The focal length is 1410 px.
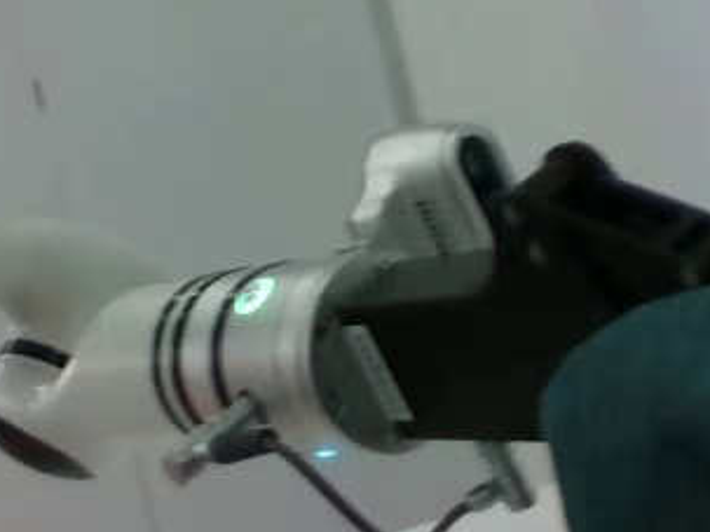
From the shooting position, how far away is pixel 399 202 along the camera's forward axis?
0.429 meters

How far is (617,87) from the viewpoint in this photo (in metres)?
1.105

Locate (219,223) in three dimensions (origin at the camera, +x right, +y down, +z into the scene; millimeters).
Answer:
(-145, -45, 1503)

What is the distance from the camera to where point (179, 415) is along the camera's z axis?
0.477 m

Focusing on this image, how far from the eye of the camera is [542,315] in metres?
0.335

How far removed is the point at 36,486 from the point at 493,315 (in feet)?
3.967

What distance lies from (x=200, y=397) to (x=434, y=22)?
1007 mm

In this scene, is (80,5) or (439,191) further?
(80,5)

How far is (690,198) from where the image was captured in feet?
3.437

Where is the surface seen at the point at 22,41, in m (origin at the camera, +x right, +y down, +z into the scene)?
(-0.347, -0.235, 1.473)

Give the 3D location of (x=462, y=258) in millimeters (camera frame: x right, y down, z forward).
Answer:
(28, -2, 370)

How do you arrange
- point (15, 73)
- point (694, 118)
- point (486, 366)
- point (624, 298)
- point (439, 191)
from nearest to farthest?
point (624, 298) → point (486, 366) → point (439, 191) → point (694, 118) → point (15, 73)

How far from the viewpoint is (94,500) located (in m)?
1.488

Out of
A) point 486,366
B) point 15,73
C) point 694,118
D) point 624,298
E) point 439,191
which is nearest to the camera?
point 624,298

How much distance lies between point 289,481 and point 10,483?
0.290 m

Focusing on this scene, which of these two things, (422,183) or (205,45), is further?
(205,45)

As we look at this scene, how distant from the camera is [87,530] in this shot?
1.487 meters

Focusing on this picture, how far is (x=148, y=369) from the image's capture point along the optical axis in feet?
1.579

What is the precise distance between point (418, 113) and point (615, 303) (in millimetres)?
1223

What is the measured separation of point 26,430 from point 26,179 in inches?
38.12

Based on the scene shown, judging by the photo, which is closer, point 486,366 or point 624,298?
point 624,298

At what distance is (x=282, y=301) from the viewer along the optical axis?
41.8 centimetres

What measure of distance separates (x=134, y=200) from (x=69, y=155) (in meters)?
0.082
